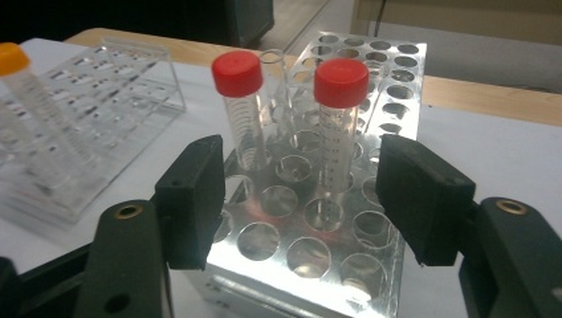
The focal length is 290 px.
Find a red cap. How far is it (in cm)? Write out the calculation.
Location: (342, 73)
Opposite edges: (314, 83), (367, 83)
Apparent size = 367 − 314 = 53 px
Real size ≈ 2.0 cm
Depth = focal length × real size ÷ apparent size = 290 × 2.0 ÷ 53 = 10.9 cm
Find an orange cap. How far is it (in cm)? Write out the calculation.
Location: (15, 60)
Opposite edges: (15, 44), (15, 72)
Apparent size = 72 − 44 = 28 px
Real size ≈ 1.6 cm
Depth = focal length × real size ÷ apparent size = 290 × 1.6 ÷ 28 = 16.6 cm
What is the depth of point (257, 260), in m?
0.12
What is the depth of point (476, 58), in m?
1.77
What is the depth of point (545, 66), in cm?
168.1
